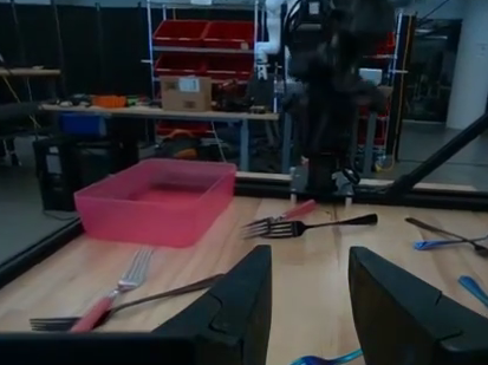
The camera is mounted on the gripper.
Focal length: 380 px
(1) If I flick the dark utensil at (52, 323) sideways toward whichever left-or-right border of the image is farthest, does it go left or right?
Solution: Right
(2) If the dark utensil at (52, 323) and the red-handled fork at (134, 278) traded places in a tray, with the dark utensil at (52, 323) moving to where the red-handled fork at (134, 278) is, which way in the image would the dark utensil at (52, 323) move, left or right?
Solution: Right
